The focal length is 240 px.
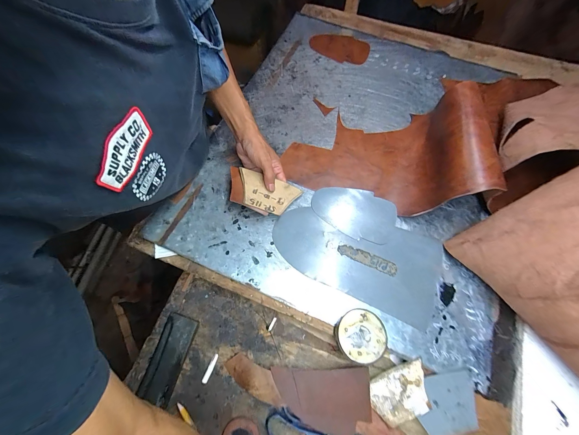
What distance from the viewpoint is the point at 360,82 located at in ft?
2.080

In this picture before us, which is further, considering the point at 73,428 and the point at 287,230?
the point at 287,230

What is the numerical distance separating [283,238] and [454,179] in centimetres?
31.4

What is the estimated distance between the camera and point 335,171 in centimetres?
52.1

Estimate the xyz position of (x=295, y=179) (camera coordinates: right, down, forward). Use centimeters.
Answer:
(1.2, -8.0, 51.3)

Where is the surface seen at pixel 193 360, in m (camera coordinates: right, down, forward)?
(-0.159, 0.236, 0.404)

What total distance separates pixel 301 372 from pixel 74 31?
1.523 ft

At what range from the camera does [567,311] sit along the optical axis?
0.319m

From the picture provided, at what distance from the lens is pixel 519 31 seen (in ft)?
3.656

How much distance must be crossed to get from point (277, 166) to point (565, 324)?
48.6 centimetres

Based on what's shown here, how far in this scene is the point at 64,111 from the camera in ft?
0.559

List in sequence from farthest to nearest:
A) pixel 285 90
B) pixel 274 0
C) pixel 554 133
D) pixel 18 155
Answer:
pixel 274 0
pixel 285 90
pixel 554 133
pixel 18 155

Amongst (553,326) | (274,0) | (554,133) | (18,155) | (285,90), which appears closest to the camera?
(18,155)

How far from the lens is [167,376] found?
0.387 meters

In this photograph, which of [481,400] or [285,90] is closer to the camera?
[481,400]

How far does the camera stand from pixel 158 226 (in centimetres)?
45.1

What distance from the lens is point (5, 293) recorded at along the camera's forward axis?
145 mm

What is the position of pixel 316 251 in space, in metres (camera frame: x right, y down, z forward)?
(0.050, 0.063, 0.455)

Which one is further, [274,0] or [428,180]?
[274,0]

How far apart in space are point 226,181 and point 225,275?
0.193m

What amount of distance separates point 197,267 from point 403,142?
50.6 centimetres

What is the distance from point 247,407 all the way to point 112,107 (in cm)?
43.6

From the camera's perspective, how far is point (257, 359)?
406mm
